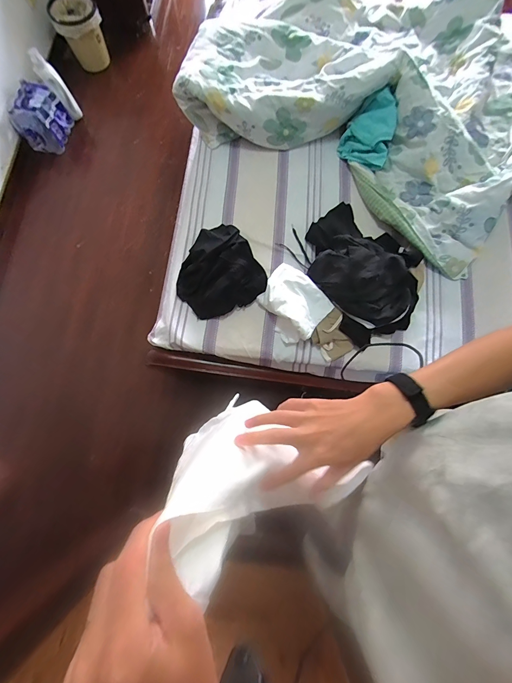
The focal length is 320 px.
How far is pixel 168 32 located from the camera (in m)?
2.054

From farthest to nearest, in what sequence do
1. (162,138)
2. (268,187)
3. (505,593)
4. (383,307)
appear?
(162,138), (268,187), (383,307), (505,593)

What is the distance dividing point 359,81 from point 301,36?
15.55 inches

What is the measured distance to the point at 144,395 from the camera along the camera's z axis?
176.9 centimetres

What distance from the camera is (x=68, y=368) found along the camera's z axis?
1655 millimetres

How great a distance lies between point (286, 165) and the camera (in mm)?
1283

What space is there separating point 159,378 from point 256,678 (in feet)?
5.371

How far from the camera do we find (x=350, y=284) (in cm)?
102.7

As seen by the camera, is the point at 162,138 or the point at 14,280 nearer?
the point at 14,280

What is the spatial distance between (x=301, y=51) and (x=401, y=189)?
695mm

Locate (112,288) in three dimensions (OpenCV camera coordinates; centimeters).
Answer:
(-78.0, -29.0, 172.5)

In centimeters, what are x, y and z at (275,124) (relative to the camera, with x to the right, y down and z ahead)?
(7.3, -81.8, 119.5)

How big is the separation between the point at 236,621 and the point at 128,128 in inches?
98.21

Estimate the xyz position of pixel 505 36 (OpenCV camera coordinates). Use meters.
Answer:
(1.063, -1.299, 1.354)

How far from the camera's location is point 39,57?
1.569 metres

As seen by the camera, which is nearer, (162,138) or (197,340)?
(197,340)

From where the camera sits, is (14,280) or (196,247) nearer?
(196,247)

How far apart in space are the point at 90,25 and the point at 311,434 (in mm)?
2459

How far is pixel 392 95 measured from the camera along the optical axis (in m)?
1.118

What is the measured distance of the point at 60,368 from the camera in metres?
1.641

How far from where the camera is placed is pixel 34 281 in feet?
5.646

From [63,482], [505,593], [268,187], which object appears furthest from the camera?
[63,482]

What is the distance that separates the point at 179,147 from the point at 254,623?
2.199m
